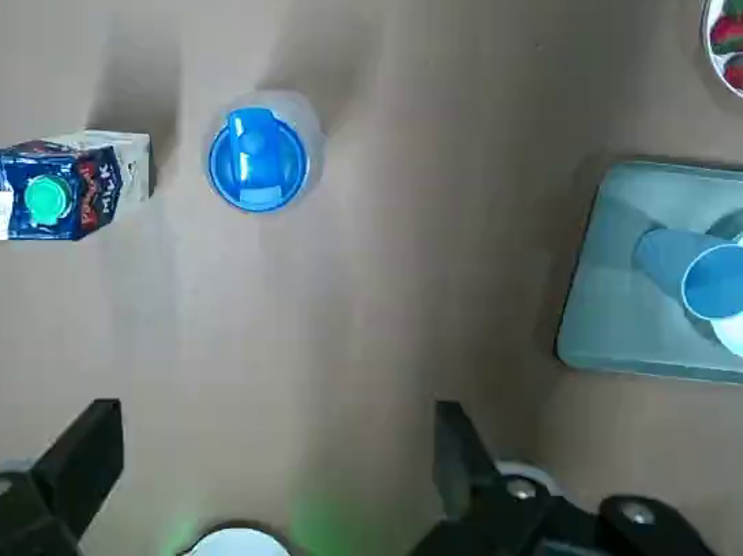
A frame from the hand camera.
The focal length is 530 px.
| depth reading for the carton located at (62,188) | 0.419 metres |
| sideways alignment to the carton located at (62,188) | 0.193 metres to the left |
| wrist-cam vertical offset from the gripper's centerline to the carton located at (62,188) | 0.055 metres up |
